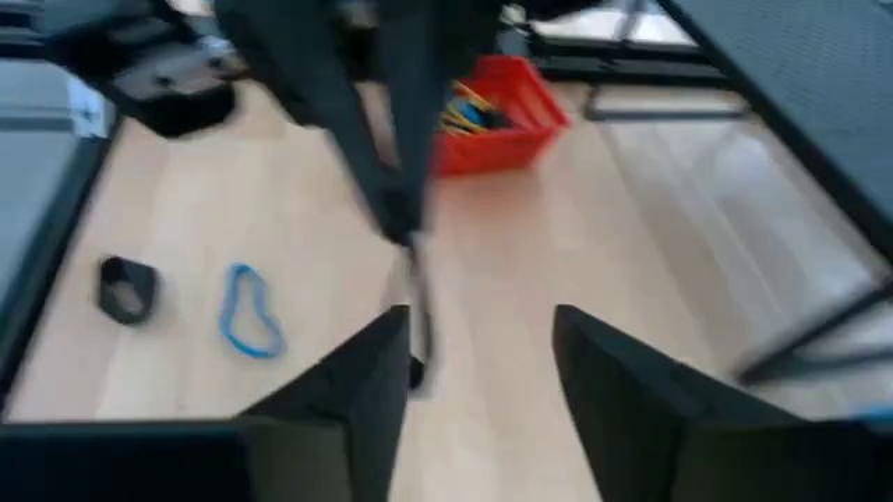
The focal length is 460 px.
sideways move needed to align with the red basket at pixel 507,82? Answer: 5.5 cm right
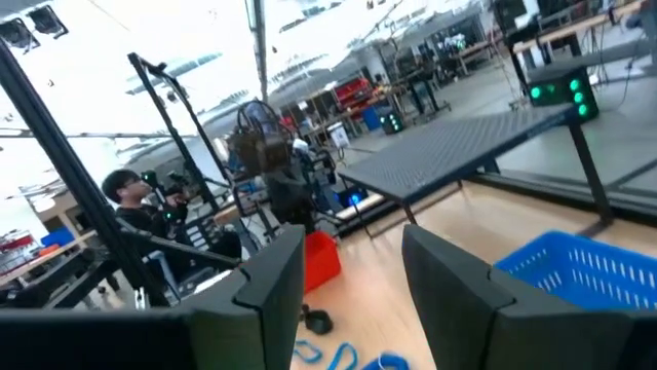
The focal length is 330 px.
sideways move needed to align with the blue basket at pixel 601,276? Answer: 24.0 cm right
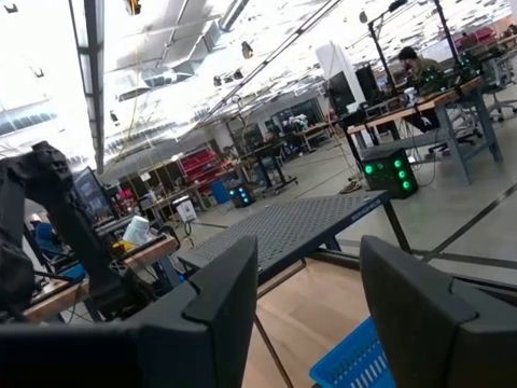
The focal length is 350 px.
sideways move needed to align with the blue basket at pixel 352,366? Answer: 6.1 cm right
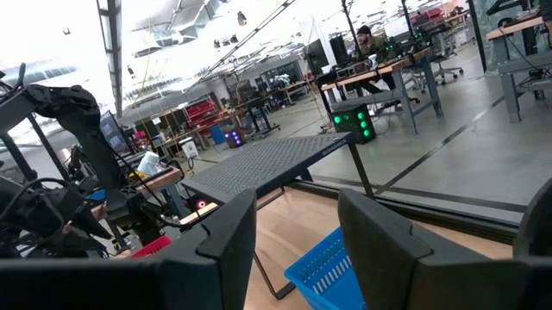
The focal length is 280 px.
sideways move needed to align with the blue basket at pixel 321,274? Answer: 4.8 cm right
